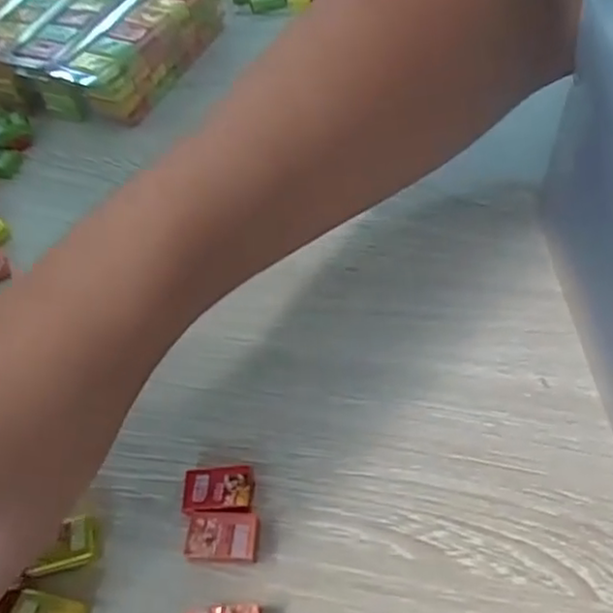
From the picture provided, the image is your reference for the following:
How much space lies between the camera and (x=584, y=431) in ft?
0.870

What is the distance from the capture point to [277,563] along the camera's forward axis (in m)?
0.253

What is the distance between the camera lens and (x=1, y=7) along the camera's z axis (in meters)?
0.476

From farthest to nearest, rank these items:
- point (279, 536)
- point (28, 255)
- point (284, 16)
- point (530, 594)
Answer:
1. point (284, 16)
2. point (28, 255)
3. point (279, 536)
4. point (530, 594)

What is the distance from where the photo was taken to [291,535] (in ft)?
0.848

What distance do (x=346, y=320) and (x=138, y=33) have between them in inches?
9.33

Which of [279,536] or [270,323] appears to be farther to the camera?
[270,323]

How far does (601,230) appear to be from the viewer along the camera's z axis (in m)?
0.294

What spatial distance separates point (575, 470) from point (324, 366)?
0.110m

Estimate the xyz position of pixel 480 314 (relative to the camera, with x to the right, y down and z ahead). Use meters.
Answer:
(0.079, 0.004, 0.307)

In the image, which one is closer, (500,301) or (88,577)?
(88,577)

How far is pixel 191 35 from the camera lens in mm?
459

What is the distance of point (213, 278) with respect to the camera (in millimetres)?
248

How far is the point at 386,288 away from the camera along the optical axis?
0.323 m

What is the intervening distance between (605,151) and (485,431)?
4.93 inches

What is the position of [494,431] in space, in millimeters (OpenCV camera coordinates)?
(75, 50, 271)

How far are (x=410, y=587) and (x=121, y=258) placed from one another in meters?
0.151

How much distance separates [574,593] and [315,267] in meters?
0.179

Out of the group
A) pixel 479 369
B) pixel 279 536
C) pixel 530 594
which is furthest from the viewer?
pixel 479 369

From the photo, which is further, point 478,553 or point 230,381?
point 230,381

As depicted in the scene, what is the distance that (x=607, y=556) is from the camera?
237mm

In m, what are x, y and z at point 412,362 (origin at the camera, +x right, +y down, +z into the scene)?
(0.046, 0.024, 0.297)

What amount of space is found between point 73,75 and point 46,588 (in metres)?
0.289
